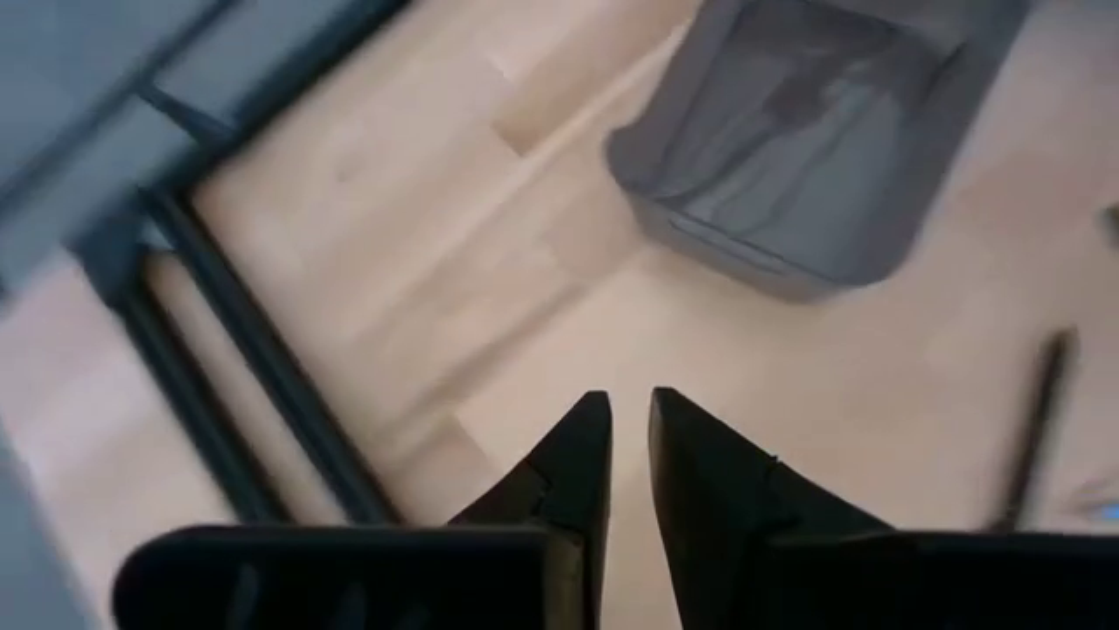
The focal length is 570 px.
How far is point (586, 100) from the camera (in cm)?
36.0
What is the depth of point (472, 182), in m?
0.363
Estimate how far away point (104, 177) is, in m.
1.561
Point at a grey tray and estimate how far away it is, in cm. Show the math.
Position in the image: (805, 140)
Opposite edges: (685, 38), (946, 171)
Apparent span = √((946 - 685)² + (171 - 38)²) = 293 px
Real span ≈ 15.8 cm
Depth = focal length × real span / apparent span = 570 × 15.8 / 293 = 30.7 cm
